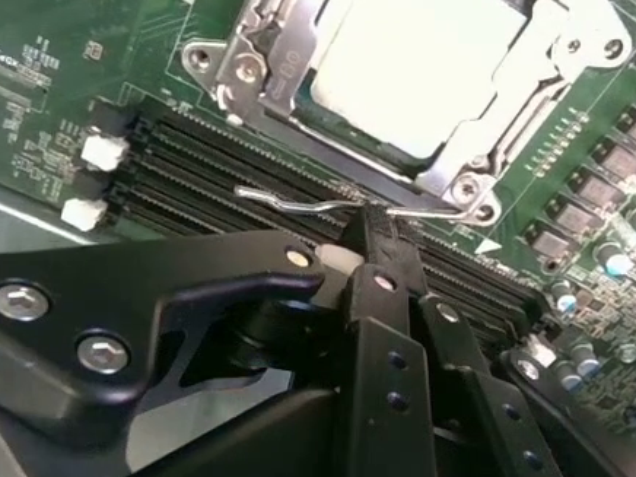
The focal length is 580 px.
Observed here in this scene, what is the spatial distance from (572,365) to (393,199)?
0.095m

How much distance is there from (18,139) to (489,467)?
0.504 feet

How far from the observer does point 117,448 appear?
0.231ft

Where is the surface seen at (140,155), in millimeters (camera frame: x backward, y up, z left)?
(-160, 22, 48)

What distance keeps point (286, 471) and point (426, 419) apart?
0.072 feet

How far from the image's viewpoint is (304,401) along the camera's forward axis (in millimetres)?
83

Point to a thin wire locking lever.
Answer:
(296, 206)

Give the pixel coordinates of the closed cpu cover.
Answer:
(270, 53)

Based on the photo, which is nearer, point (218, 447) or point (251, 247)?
point (218, 447)

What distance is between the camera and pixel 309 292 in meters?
0.107

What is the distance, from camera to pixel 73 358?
68mm

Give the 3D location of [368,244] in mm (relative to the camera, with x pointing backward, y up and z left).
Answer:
(-137, -2, -12)

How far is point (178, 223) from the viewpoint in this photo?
0.587 feet

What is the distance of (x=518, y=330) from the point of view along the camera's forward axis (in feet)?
0.625

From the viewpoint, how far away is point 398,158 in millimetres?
166

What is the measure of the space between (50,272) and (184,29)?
0.094m

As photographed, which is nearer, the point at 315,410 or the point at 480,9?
the point at 315,410

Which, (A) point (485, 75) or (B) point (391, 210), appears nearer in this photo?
(A) point (485, 75)

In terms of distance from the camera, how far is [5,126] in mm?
166
